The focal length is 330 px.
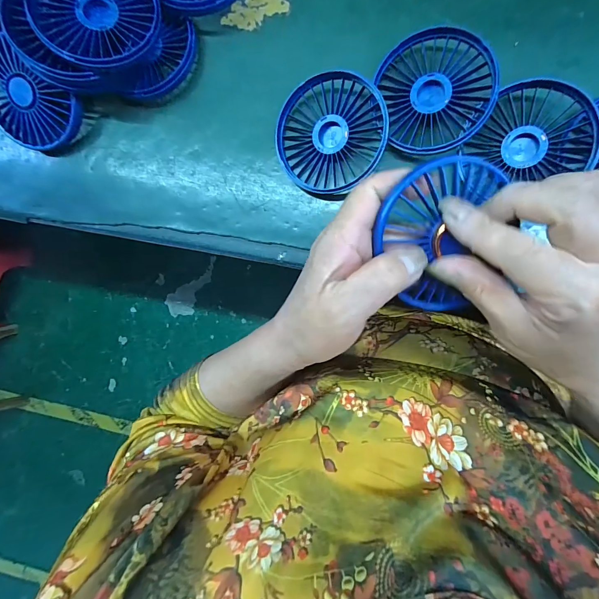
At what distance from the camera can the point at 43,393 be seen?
1.12 m

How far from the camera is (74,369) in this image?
1.12 metres

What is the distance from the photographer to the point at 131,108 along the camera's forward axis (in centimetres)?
29.3

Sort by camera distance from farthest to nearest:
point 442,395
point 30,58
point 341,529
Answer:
point 30,58 → point 442,395 → point 341,529

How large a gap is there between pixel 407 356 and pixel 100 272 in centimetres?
112.2

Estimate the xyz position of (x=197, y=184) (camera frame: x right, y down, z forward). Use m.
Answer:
(-0.087, -0.100, 0.287)

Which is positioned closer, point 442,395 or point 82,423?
point 442,395

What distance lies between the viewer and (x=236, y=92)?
10.78 inches

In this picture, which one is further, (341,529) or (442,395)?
(442,395)

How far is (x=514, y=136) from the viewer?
0.733ft

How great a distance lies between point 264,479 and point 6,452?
1377 millimetres

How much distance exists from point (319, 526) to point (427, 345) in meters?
0.18

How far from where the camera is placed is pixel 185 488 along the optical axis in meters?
0.19

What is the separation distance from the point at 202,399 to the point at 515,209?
250mm

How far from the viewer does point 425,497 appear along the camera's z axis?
17.8cm

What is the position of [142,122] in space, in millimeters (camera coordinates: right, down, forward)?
(-137, -158, 293)

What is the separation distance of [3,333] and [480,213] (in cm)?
139.0

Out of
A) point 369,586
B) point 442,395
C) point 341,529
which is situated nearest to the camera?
point 369,586

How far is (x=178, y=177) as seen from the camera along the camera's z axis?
0.954 feet

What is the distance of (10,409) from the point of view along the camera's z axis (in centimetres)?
115.5

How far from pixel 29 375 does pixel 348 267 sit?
52.17 inches

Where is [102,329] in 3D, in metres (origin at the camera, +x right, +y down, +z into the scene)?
(-0.632, 0.092, 1.118)
